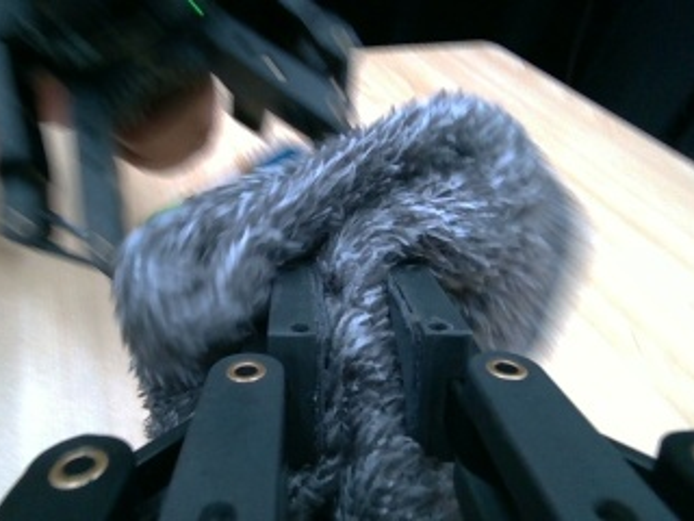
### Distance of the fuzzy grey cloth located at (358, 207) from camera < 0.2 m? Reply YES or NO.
YES

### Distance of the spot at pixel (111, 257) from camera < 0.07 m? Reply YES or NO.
NO

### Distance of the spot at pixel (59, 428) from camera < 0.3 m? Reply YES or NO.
YES

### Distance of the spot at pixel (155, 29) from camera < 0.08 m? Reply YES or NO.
NO

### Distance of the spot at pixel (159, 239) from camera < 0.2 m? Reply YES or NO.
YES

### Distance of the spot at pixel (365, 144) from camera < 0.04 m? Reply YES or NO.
NO

